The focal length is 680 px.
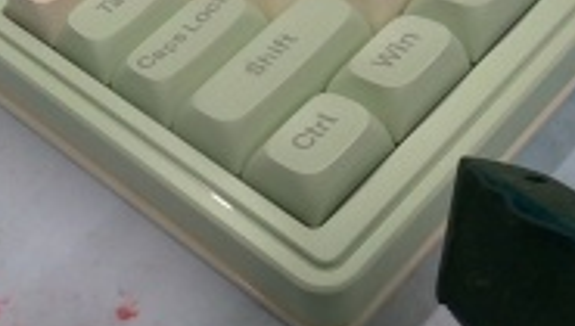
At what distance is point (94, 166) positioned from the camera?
156mm

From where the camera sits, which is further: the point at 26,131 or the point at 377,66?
the point at 26,131

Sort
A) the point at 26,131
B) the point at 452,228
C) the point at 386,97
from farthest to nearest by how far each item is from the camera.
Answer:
the point at 26,131 > the point at 386,97 > the point at 452,228

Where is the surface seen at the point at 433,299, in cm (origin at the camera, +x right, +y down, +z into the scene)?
(2.7, 2.6, 13.3)

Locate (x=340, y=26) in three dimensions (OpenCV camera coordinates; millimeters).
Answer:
(9, -26, 136)

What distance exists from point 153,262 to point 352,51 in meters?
0.06

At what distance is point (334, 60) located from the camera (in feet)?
0.45

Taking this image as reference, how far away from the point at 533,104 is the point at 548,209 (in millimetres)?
55

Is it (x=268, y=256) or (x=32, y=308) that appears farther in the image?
(x=32, y=308)

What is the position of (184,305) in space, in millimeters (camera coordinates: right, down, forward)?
(-21, 30, 137)

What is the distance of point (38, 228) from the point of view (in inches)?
5.98

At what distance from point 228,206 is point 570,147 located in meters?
0.07

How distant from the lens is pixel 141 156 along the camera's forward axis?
13.2cm

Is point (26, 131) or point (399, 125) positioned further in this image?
point (26, 131)

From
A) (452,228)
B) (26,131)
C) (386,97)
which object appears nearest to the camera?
(452,228)

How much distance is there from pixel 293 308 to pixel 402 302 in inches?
0.89

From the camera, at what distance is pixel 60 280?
5.62 inches

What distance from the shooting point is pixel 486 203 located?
0.10m

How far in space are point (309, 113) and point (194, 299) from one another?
4.5 centimetres

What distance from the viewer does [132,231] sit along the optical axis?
0.489 feet

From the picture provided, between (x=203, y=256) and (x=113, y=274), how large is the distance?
0.068 feet

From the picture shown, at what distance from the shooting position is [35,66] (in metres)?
0.15

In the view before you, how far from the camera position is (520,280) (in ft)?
0.31
